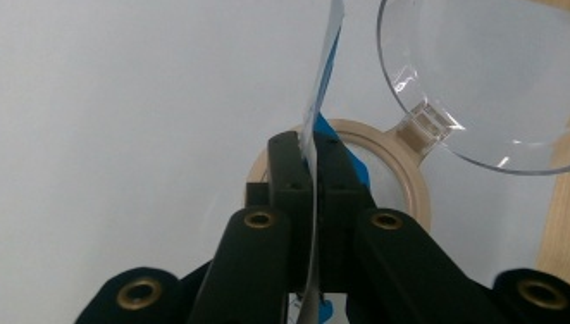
### Which one's nearer, the spot at (412, 240) or the spot at (481, 140)?
The spot at (412, 240)

### If I'm looking through this camera, how far away is the spot at (0, 37)? In cm, please.
29.2 centimetres

### Distance from the spot at (481, 140) to the spot at (453, 307)? In cm, please.
10.1 centimetres

### I'd like the distance from the camera to the spot at (453, 307). In cm, please.
5.6 centimetres

